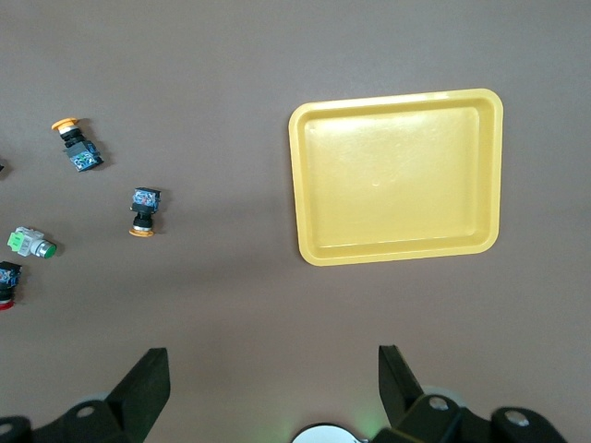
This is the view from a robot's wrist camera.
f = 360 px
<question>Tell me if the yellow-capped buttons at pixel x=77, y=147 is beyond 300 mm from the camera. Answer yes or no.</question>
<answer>Yes</answer>
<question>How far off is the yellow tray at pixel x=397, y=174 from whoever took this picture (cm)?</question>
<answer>59.4 cm</answer>
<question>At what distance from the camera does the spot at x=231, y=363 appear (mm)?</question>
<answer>670 mm</answer>
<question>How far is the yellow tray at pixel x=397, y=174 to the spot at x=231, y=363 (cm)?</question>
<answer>45.7 cm</answer>
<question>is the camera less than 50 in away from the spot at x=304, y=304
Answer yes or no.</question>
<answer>Yes</answer>
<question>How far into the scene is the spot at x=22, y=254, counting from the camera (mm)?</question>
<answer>595 mm</answer>
